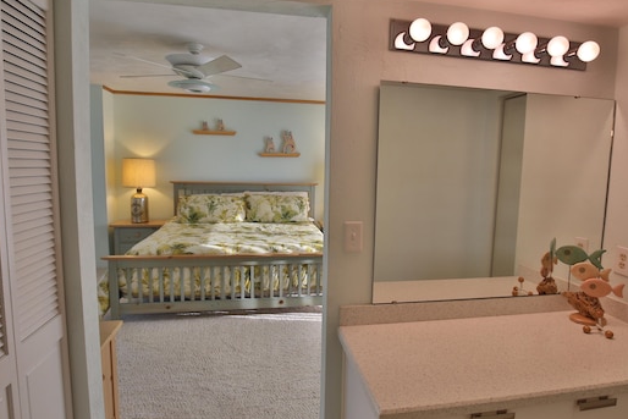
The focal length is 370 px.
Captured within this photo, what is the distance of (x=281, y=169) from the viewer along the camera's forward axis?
17.0 ft

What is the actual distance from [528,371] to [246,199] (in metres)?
4.12

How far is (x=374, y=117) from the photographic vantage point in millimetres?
1430

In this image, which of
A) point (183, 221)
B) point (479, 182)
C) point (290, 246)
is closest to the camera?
point (479, 182)

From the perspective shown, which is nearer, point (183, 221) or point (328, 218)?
point (328, 218)

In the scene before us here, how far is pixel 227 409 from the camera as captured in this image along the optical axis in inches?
88.0

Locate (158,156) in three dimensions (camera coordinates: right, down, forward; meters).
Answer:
(-2.02, -0.69, 5.00)

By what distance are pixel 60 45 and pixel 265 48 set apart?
5.57 feet

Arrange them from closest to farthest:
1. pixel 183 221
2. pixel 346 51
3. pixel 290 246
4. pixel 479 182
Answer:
pixel 346 51 < pixel 479 182 < pixel 290 246 < pixel 183 221

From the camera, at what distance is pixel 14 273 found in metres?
1.14

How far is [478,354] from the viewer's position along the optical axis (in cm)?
123

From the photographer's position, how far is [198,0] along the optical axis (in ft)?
4.53

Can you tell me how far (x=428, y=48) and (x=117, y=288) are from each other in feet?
10.4

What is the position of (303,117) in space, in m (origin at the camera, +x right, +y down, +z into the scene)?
(-0.13, -1.27, 5.12)

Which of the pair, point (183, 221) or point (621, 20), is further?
point (183, 221)

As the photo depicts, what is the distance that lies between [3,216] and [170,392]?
173 centimetres

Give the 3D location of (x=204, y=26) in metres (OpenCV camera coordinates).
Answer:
(-0.69, -1.17, 2.39)

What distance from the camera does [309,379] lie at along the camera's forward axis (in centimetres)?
252

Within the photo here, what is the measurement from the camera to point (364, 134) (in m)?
1.43

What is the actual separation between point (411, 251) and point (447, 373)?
0.57 m

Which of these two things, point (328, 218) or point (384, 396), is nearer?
point (384, 396)

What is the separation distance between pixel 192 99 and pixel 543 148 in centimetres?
438

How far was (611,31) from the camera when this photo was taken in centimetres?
152
